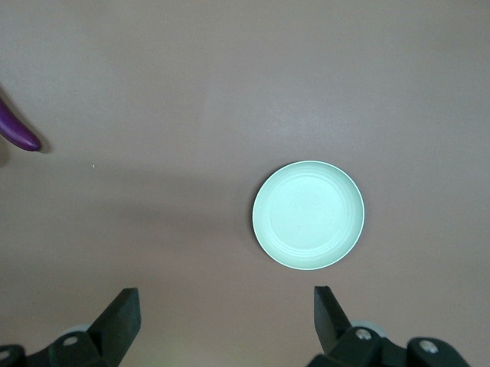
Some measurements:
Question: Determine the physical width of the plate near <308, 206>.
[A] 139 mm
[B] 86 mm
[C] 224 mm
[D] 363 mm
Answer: [C] 224 mm

